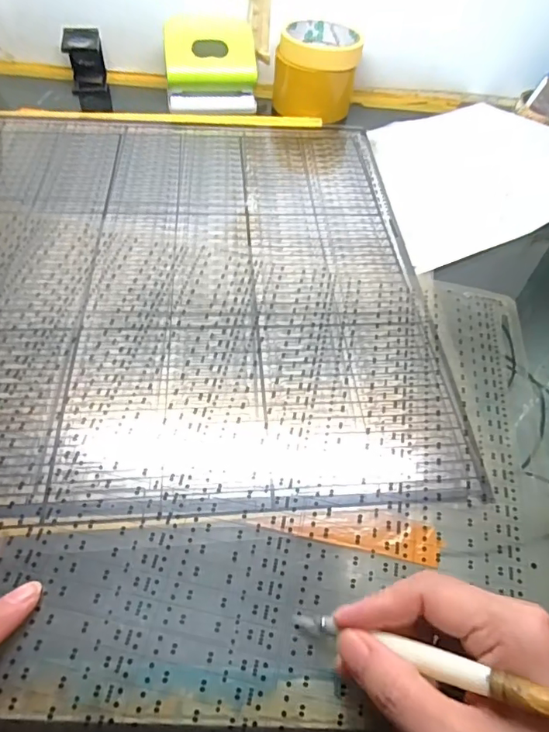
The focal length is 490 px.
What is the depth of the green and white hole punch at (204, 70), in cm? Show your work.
Endpoints: (210, 16), (210, 113)
True span: about 10.7 cm
Apparent span = 113 - 16 = 97 px
Distance = focal length * true span / apparent span = 490 * 10.7 / 97 = 54.1 cm
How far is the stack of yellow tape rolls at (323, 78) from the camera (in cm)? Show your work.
Endpoints: (323, 21), (323, 124)
True span: about 11.7 cm
Apparent span = 124 - 21 = 103 px
Distance = focal length * true span / apparent span = 490 * 11.7 / 103 = 55.7 cm
